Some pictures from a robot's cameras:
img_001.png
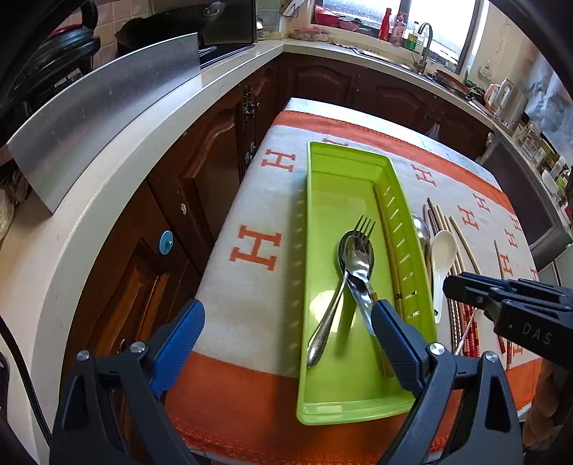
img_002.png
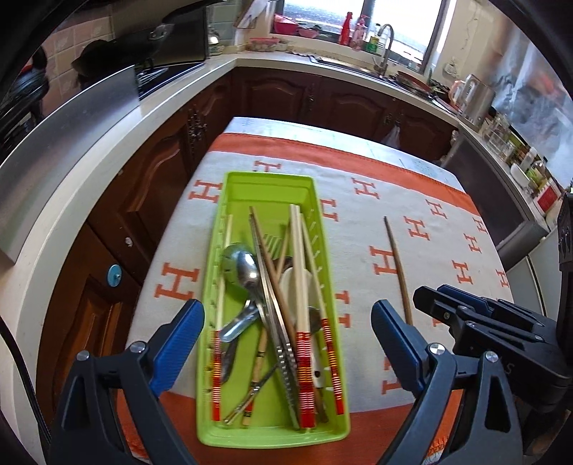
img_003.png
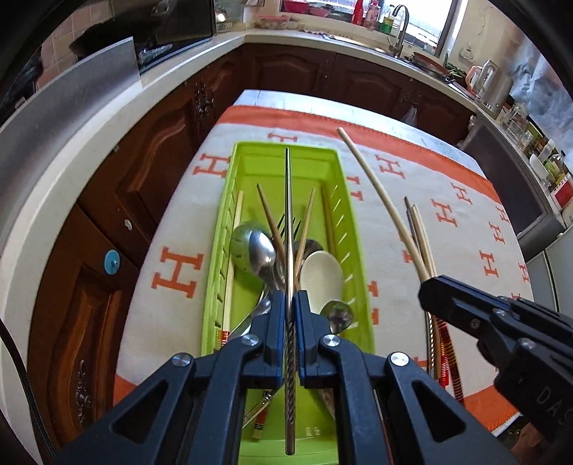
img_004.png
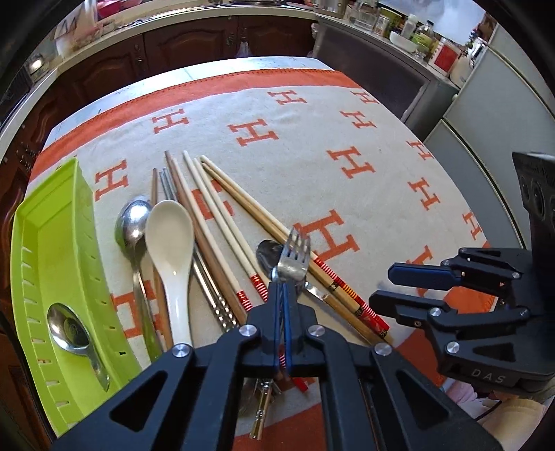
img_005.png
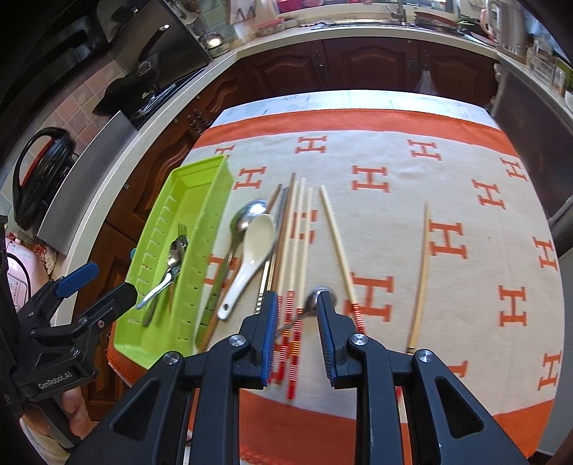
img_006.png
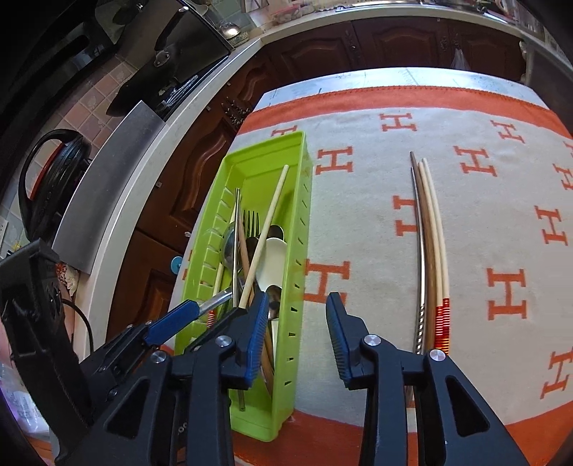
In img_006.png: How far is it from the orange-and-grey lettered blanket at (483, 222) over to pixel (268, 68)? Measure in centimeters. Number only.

88.3

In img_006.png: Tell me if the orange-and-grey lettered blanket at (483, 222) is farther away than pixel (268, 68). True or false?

false

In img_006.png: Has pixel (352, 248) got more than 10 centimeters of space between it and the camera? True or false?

true

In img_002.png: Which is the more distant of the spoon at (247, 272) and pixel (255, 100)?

pixel (255, 100)

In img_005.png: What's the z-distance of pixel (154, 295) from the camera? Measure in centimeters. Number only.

23.2

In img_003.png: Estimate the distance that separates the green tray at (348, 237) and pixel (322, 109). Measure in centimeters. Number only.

33.3

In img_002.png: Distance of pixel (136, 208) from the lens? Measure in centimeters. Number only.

33.1

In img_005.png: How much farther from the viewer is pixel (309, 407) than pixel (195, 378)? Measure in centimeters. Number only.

10.0

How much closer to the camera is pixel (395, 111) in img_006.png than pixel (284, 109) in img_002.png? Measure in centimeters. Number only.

57.0

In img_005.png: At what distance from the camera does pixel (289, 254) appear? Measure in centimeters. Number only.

24.0

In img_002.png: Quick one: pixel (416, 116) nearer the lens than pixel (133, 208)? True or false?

false

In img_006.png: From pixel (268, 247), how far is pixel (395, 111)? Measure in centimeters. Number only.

25.9

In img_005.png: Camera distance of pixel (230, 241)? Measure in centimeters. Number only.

27.2

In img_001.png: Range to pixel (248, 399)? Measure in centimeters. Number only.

14.7

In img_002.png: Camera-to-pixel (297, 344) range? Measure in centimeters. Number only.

17.9

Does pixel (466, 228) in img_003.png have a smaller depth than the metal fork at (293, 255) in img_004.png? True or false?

false

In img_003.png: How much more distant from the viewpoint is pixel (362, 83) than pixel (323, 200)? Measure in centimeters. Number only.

42.8

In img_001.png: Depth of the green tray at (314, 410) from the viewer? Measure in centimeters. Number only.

13.1

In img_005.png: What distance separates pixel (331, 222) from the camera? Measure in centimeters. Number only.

24.3

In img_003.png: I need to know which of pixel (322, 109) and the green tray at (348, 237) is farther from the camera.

pixel (322, 109)

